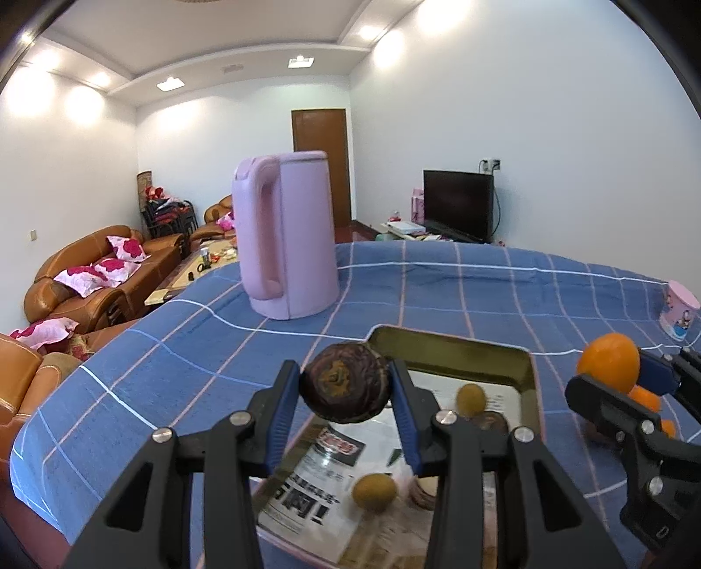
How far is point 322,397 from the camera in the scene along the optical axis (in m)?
0.106

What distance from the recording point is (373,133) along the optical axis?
9.908 feet

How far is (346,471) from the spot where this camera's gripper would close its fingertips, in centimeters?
8.7

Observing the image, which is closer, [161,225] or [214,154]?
[161,225]

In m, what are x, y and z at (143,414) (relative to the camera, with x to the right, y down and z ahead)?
(-0.185, 0.107, 0.180)

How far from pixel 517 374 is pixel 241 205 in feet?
1.002

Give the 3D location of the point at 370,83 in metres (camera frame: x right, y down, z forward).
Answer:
(0.367, -2.873, 2.704)

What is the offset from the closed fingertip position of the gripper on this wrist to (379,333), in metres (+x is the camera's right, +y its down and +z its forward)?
(0.034, -0.003, 0.117)

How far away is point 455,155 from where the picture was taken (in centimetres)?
172.8

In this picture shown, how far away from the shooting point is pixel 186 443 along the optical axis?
0.064m

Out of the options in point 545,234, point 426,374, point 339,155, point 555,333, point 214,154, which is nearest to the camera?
point 426,374

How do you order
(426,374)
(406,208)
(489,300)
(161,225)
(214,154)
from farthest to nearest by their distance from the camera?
(214,154)
(161,225)
(406,208)
(489,300)
(426,374)

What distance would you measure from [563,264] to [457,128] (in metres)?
1.828

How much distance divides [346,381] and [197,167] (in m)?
4.404

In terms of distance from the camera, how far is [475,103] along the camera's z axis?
131.7cm

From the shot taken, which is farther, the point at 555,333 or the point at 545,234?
the point at 545,234

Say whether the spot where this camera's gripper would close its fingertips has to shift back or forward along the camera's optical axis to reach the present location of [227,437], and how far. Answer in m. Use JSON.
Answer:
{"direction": "back", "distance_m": 0.065}

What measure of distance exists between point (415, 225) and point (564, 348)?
6.783ft

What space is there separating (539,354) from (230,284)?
448 mm

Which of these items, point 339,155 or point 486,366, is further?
point 339,155

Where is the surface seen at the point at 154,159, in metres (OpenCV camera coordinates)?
(-2.956, -2.208, 3.010)

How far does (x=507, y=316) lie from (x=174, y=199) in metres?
4.030

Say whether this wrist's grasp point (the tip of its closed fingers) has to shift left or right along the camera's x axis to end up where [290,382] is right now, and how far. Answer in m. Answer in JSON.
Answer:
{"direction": "left", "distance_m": 0.020}

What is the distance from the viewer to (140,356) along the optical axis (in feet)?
0.769

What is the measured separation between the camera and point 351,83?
325.5 cm

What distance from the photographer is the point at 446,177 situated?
1695 mm

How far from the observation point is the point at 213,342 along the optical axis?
29.6cm
